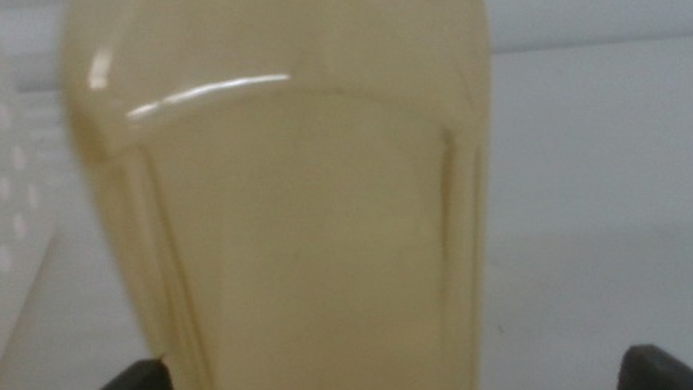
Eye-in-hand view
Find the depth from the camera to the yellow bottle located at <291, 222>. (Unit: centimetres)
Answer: 27.7 cm, roughly.
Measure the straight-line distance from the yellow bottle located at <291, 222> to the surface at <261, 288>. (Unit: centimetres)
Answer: Best guess: 3.3 cm.
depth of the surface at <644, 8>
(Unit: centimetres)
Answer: Somewhere near 34.4 cm.
